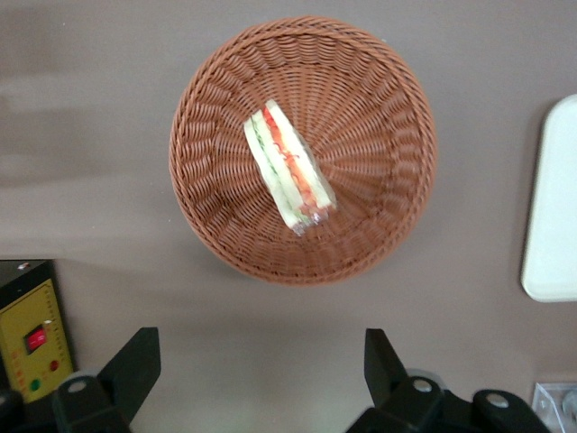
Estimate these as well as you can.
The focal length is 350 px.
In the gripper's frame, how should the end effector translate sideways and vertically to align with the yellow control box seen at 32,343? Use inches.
left by 12.3 in and down by 5.7 in
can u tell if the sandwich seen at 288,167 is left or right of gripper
right
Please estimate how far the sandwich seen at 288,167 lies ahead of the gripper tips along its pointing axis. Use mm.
roughly 194 mm
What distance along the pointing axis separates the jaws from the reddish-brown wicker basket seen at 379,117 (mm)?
roughly 271 mm
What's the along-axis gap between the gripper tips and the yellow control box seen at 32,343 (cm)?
roughly 25.7 cm
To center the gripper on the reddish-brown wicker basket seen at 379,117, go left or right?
right
